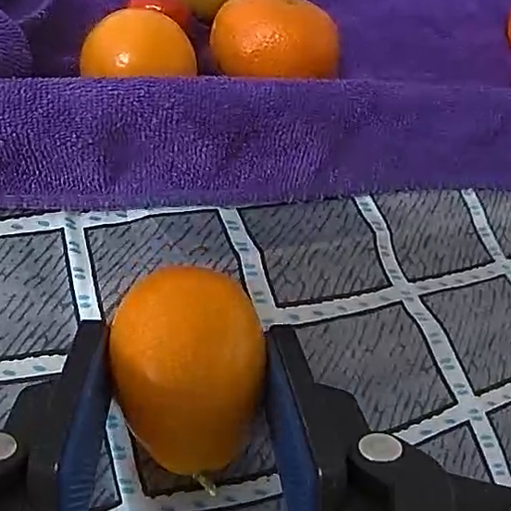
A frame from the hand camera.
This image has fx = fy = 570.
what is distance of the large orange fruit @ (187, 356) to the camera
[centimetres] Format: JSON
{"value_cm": 9.8}
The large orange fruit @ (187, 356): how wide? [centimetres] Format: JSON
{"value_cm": 2.9}
